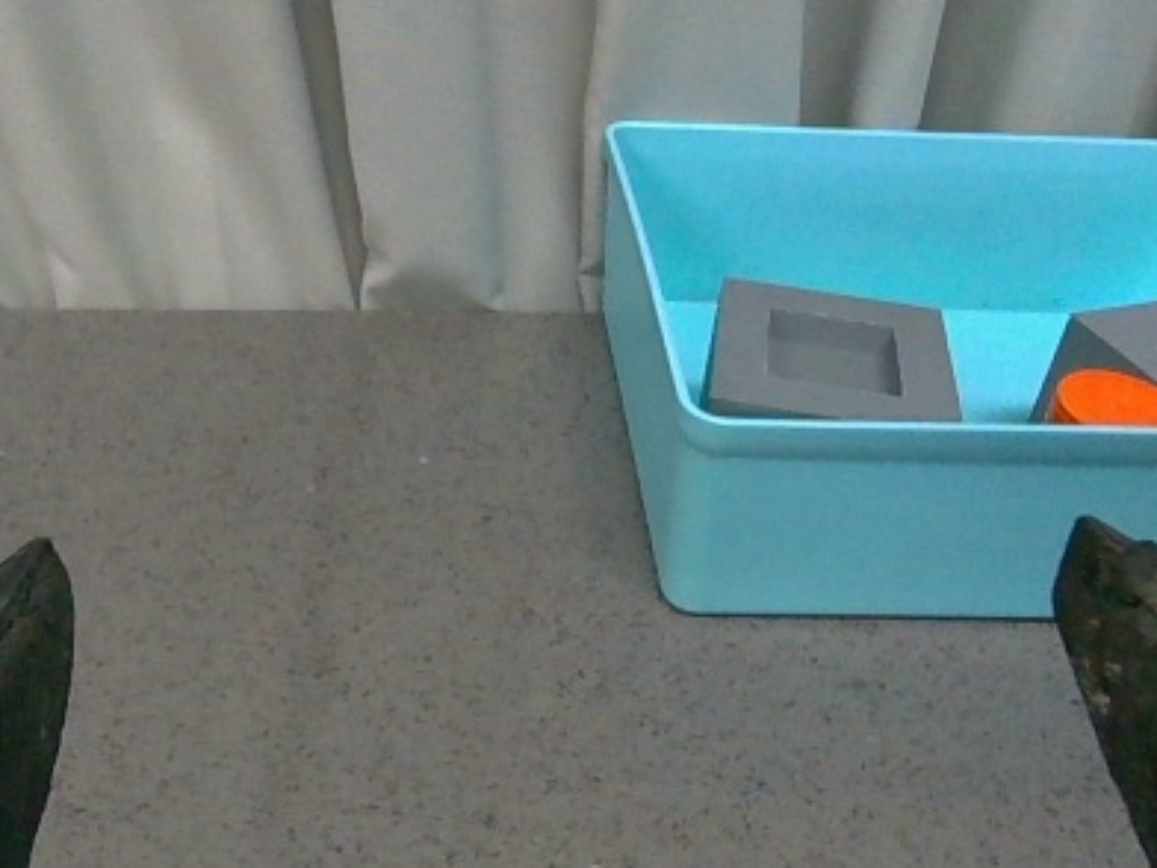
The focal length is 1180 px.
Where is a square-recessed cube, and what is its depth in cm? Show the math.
Location: (798, 349)
Endpoints: (713, 347), (949, 356)
Apparent size = √((949 − 713)² + (356 − 347)²) = 236 px
True size ≈ 9.3 cm
Distance = focal length × true size / apparent size = 1180 × 9.3 / 236 = 46.5 cm
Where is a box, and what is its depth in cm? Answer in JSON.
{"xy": [975, 494], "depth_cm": 40.5}
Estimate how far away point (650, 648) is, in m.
0.441
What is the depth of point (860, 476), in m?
0.400
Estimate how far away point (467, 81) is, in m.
0.552
